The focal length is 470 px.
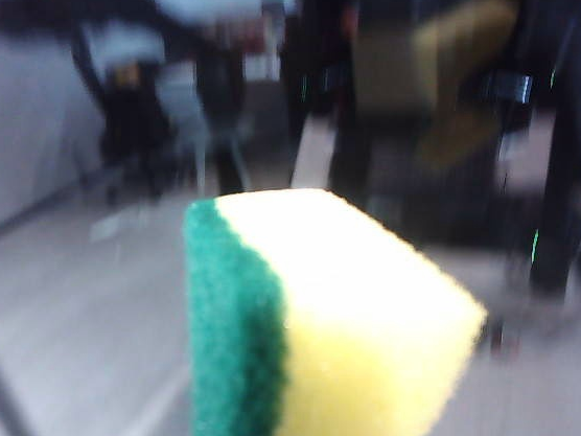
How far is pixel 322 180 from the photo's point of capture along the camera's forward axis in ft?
4.48

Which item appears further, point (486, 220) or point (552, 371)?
point (486, 220)

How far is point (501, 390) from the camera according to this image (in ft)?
2.35

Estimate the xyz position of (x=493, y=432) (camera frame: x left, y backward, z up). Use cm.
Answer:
(-28.5, -65.7, -30.0)

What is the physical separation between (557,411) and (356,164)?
79.7cm

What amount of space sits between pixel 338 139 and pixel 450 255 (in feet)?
1.71

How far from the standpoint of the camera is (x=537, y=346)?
777mm

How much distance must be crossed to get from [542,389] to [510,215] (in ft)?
1.37

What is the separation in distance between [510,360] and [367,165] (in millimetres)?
667

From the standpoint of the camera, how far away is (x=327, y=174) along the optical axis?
1.37m

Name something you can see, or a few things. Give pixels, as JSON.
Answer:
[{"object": "sponge", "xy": [326, 346]}]

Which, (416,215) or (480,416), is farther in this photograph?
(416,215)

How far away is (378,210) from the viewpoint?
106.4 cm

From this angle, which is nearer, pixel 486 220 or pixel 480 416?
pixel 480 416

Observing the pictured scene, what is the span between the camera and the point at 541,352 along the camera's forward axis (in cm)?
76.5

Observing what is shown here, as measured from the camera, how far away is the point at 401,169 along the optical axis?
1.24 metres

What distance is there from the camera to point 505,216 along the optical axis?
3.319 ft

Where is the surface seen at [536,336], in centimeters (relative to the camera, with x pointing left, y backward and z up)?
(-42.0, -79.9, -20.2)
